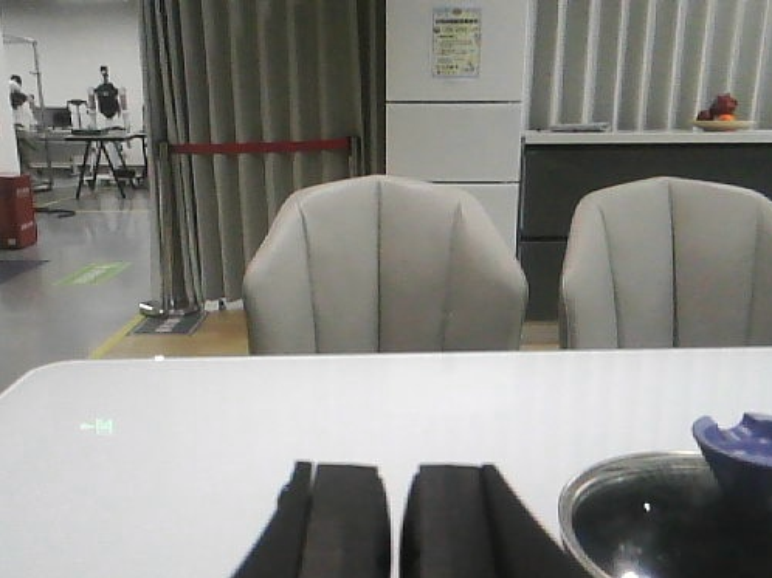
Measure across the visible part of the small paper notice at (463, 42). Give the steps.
Physical size ≈ 19.6 cm
Endpoints: (431, 42), (481, 42)
Apparent size = 481 − 431 = 50 px
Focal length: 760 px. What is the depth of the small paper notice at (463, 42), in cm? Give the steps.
Distance from the camera = focal length × physical size / apparent size = 760 × 19.6 / 50 = 297.9 cm
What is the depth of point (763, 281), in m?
1.321
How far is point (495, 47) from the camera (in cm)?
302.3
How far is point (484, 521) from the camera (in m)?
0.100
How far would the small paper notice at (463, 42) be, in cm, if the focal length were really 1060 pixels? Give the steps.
Distance from the camera = focal length × physical size / apparent size = 1060 × 19.6 / 50 = 415.5 cm
